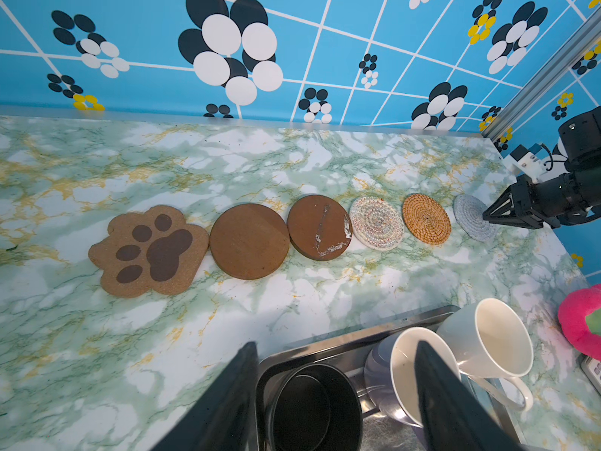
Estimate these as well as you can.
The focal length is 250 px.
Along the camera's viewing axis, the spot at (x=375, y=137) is 55 cm out.
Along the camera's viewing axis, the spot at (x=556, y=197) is 35 cm out.
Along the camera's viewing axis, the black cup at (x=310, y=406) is 30 cm out.
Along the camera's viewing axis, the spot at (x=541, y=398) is 36 cm out.
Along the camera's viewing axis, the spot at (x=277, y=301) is 36 cm out.
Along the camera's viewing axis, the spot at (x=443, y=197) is 51 cm out.
